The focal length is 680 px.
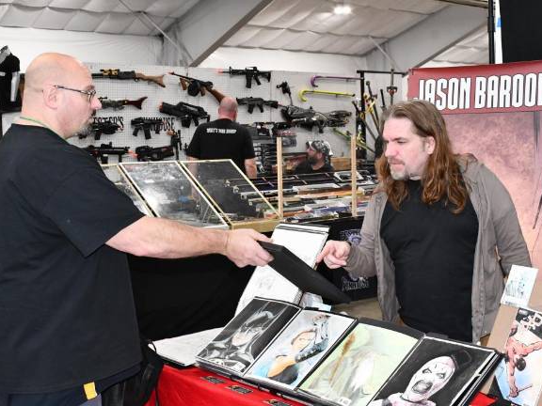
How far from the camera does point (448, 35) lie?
45.9 ft

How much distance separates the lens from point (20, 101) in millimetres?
6017

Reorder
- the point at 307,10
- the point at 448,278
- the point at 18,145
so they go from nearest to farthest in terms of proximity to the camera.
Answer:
the point at 18,145
the point at 448,278
the point at 307,10

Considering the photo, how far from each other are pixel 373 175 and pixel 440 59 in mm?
9605

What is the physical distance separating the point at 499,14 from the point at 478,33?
13.0m

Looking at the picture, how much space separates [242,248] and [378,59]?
1390cm

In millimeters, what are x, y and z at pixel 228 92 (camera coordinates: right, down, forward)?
(-548, -1415, 8757)

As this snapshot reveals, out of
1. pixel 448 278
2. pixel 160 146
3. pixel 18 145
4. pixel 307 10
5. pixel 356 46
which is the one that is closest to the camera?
pixel 18 145

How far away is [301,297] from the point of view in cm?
219

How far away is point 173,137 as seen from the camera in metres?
8.19

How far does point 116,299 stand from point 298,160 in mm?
3549

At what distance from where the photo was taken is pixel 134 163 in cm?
448

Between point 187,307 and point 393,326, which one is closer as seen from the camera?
point 393,326

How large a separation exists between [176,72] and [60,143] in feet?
22.4

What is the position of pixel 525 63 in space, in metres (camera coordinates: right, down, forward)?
(0.99, -0.54, 2.66)

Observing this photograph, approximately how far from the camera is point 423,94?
2.99 meters

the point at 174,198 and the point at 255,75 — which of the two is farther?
the point at 255,75

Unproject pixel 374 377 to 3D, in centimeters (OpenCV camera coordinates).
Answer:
(25, 42, 164)

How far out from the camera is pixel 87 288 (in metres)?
1.66

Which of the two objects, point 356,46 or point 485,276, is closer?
point 485,276

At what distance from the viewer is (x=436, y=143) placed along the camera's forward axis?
2188mm

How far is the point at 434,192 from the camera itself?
2153 mm

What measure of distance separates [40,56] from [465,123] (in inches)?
70.5
